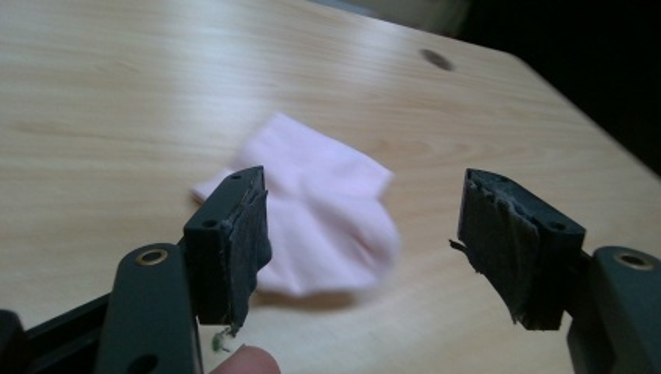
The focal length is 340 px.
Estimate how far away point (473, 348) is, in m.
0.16
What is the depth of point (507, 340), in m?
0.17
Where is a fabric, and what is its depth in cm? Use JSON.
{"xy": [334, 236], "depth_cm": 15.5}
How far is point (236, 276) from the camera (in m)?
0.07
